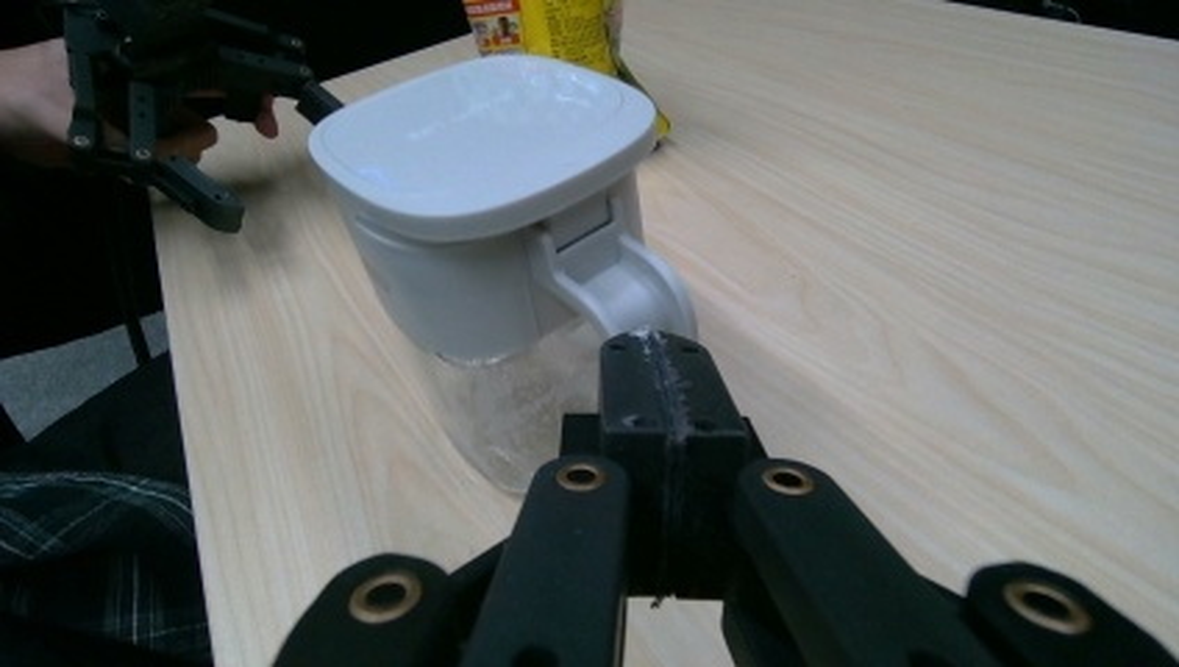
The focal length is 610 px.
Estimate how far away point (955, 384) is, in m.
0.214
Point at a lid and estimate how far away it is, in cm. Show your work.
Position in the image: (488, 143)
Edge pixels: (350, 191), (640, 94)
Size in the image = sqrt((640 - 350)**2 + (191 - 94)**2) = 306 px
Actual size ~ 7.6 cm
Distance from the camera = focal length * actual size / size in the image = 610 * 7.6 / 306 = 15.2 cm
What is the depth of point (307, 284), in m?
0.312
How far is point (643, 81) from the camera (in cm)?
44.3
